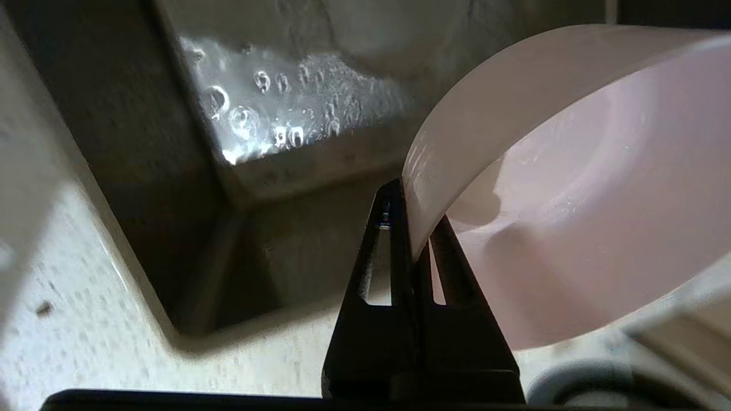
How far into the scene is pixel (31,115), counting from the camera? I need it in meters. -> 0.15 meters
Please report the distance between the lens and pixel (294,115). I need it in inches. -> 15 inches
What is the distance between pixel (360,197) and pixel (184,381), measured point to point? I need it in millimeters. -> 216 millimeters
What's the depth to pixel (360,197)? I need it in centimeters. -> 37 centimeters
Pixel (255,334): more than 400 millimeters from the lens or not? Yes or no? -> no
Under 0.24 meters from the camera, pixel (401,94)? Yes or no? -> no
